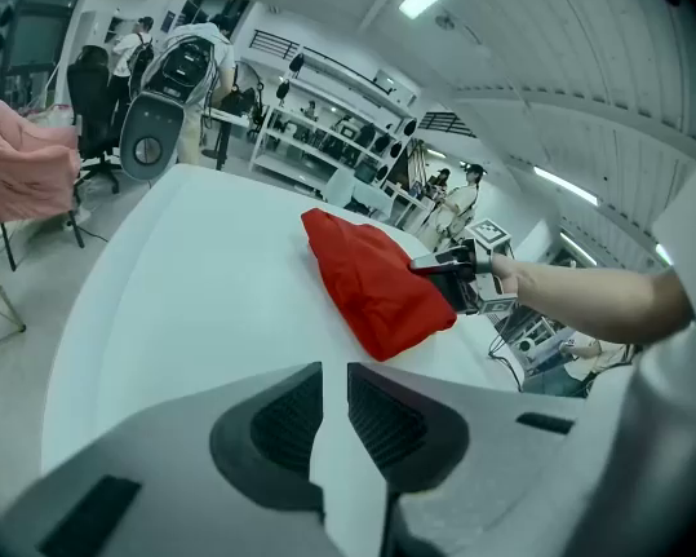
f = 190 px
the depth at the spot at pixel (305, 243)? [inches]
12.4 inches

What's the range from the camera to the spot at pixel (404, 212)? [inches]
158.5 inches

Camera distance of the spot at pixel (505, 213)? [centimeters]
423.5 centimeters

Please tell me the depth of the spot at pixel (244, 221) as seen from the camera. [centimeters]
26.9 centimeters

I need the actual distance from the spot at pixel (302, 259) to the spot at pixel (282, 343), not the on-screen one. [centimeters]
14.1 centimeters

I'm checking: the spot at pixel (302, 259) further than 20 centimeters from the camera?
yes

